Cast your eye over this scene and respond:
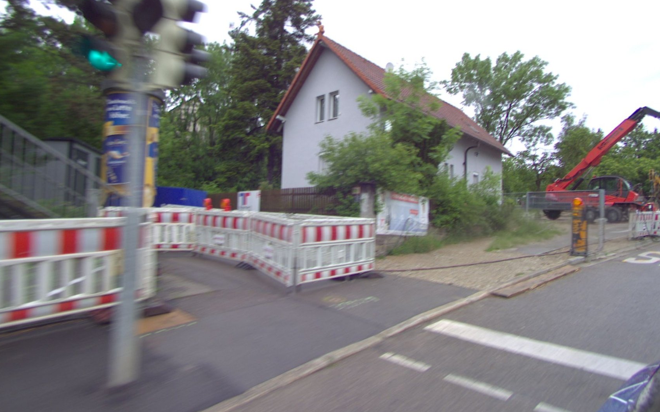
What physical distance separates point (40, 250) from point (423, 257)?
8.38 m

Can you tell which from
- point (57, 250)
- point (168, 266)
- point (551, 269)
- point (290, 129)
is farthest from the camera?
point (290, 129)

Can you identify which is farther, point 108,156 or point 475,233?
point 475,233

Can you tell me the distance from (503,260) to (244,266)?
20.9ft

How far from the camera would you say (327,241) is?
6465 mm

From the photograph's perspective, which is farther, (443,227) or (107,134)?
(443,227)

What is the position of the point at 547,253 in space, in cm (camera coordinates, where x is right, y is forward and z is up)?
(603, 1108, -127)

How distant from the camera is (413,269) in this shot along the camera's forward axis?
8.32m

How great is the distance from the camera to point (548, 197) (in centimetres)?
2251

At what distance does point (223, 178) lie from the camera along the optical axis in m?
21.5

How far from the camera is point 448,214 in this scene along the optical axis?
45.0 ft

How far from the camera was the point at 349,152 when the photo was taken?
1025 centimetres

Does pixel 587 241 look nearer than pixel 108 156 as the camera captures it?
No

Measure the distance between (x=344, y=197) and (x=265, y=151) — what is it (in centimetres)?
1107

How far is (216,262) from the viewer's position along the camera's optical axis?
8.39 metres

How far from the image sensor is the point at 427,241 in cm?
1131

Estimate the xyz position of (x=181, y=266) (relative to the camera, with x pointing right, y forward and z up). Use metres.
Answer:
(-3.01, 7.72, -1.18)

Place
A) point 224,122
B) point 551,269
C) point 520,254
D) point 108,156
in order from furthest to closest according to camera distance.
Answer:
point 224,122, point 520,254, point 108,156, point 551,269

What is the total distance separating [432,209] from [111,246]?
406 inches

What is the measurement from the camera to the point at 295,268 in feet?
26.7

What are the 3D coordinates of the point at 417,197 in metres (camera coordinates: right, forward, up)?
(2.27, 10.31, 0.21)

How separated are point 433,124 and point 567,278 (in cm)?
619

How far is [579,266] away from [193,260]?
361 inches
